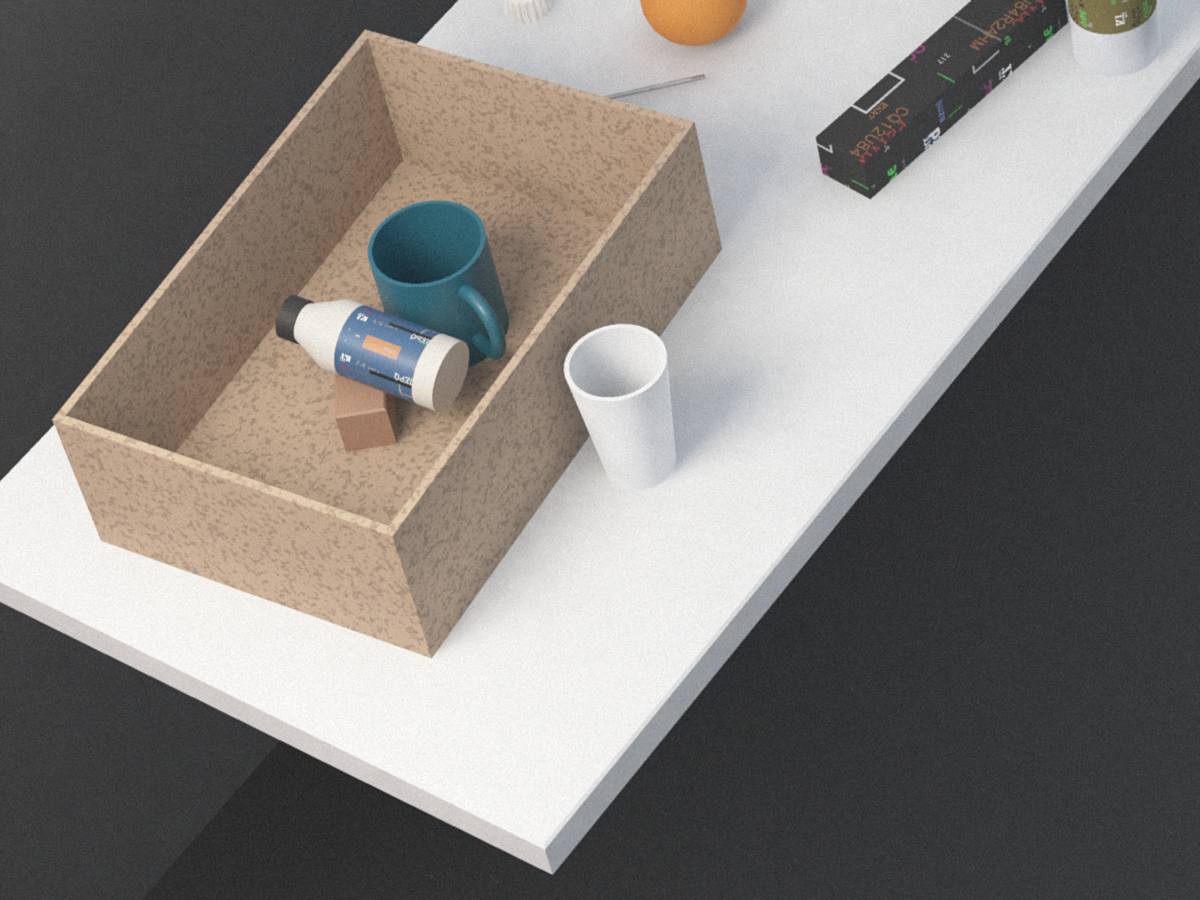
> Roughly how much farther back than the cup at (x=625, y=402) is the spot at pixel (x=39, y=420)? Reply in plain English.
Around 1.6 feet, I think.
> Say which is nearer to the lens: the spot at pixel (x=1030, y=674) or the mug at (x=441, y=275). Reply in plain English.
The nearer one is the mug at (x=441, y=275).
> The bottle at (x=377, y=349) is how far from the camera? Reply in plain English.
About 9.1 feet from the camera.
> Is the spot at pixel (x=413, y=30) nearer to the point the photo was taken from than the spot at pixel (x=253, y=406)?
No.
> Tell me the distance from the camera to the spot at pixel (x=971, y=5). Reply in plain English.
The camera is 9.7 feet from the spot at pixel (x=971, y=5).
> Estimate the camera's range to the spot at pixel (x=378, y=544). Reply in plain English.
Roughly 8.6 feet.
